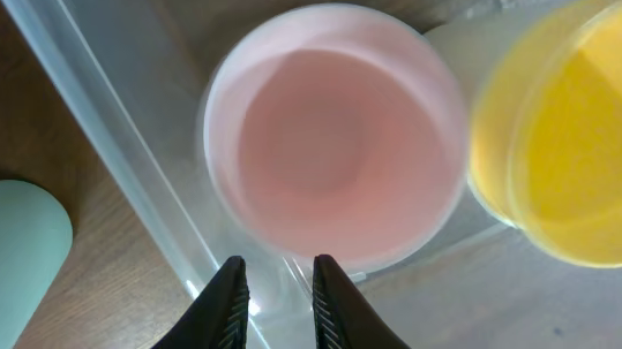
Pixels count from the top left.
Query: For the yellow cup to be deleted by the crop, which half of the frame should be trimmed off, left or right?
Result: Right.
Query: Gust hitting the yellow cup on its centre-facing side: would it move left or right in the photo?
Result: Right.
